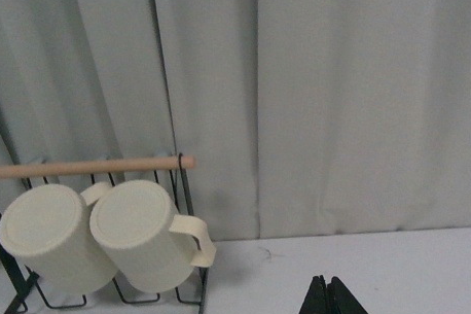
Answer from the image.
1. How broad is the cup located at 155,244?
Roughly 71 mm
2. distance camera the cup located at 155,244
Roughly 363 mm
